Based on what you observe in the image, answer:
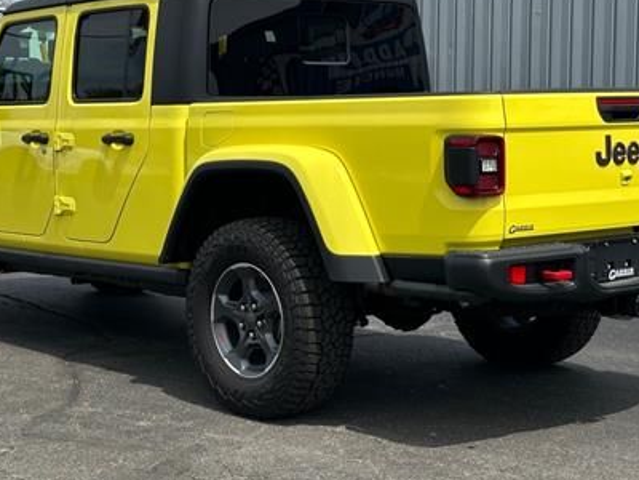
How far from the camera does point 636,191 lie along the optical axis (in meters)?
5.41

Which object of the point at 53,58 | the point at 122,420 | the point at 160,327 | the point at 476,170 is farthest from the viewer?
the point at 160,327

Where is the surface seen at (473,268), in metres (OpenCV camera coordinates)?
(0.58, 0.11, 4.81)

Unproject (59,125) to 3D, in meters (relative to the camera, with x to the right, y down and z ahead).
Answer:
(-1.39, -0.61, 6.74)

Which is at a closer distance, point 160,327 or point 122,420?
point 122,420

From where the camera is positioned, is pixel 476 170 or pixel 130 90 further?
pixel 130 90

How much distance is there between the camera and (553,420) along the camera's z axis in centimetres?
572

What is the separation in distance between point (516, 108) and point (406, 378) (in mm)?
2144

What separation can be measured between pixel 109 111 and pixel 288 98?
1.24 metres

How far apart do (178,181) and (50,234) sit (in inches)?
47.3

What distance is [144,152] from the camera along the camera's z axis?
618 centimetres

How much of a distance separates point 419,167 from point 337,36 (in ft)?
6.55

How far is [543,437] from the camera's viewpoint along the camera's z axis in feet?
17.8

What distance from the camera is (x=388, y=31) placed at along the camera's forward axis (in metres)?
7.08

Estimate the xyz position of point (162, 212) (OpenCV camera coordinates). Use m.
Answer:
(-0.76, -0.13, 6.09)

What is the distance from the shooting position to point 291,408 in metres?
5.55

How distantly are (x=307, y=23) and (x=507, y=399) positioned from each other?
219cm

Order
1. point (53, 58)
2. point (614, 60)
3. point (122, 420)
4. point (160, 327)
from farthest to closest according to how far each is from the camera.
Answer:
1. point (614, 60)
2. point (160, 327)
3. point (53, 58)
4. point (122, 420)

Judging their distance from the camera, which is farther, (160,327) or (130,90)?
(160,327)

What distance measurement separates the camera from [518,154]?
16.1ft

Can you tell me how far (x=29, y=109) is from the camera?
23.0 feet

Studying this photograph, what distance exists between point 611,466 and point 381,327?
3.25 meters

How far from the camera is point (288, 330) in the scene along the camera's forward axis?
5.44 metres
